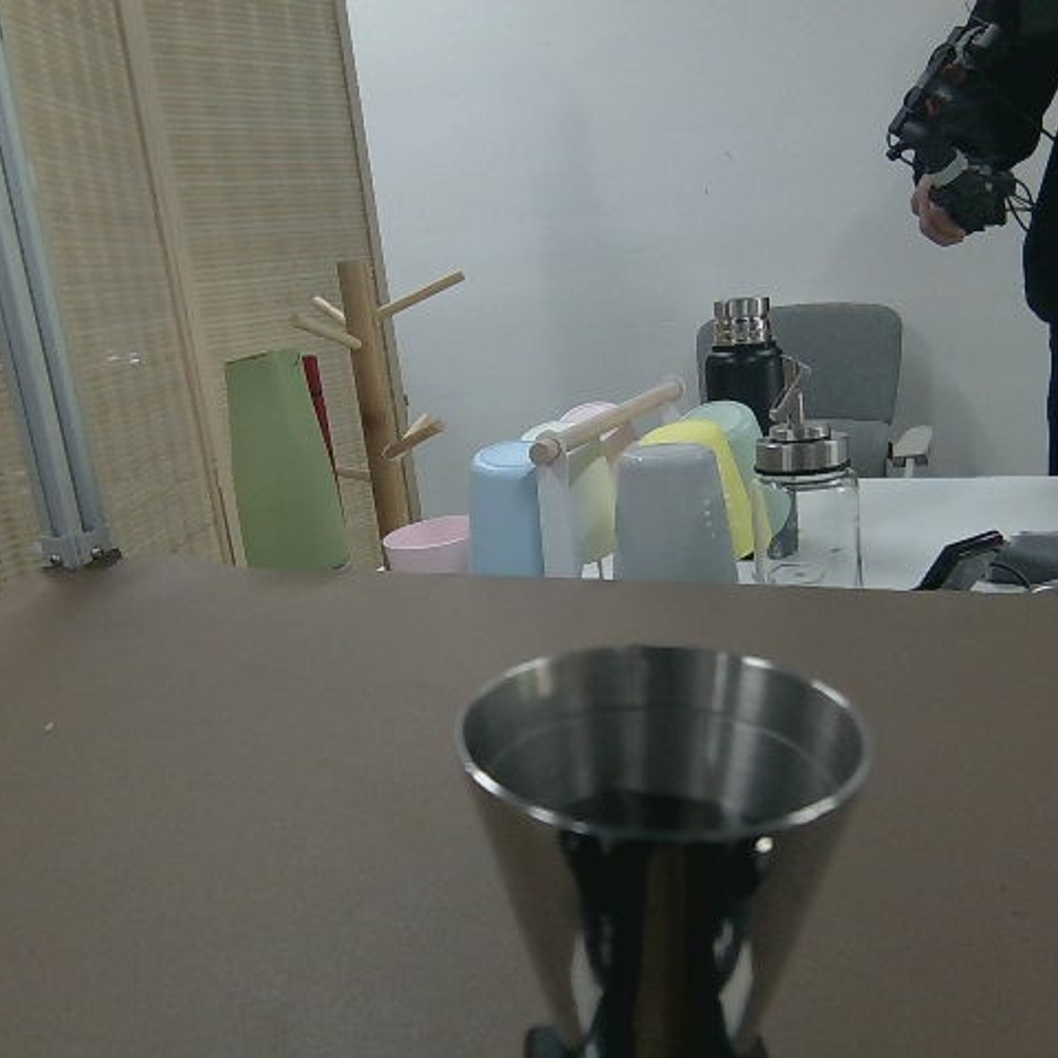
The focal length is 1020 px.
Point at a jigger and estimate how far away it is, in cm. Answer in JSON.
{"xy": [666, 787], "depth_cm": 18.0}
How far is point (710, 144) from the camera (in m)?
2.33
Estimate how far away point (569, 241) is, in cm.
252.1
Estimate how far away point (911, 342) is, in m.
2.28
